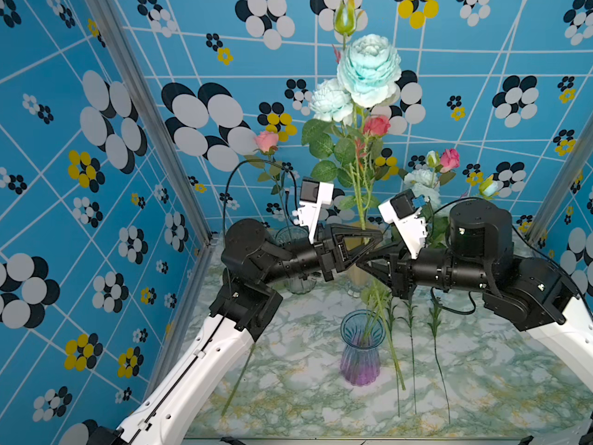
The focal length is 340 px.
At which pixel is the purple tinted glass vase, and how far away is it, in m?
(361, 364), 0.910 m
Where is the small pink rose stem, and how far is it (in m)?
(450, 159), 0.788 m
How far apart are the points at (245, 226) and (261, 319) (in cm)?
13.4
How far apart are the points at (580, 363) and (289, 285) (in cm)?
79.2
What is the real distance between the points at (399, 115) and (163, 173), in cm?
70.9
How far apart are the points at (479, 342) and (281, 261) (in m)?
0.694
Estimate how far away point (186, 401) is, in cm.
42.0
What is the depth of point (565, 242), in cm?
107.3
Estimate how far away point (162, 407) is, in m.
0.412
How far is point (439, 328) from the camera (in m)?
1.000
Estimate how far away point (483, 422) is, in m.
0.832
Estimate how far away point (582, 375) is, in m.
0.420
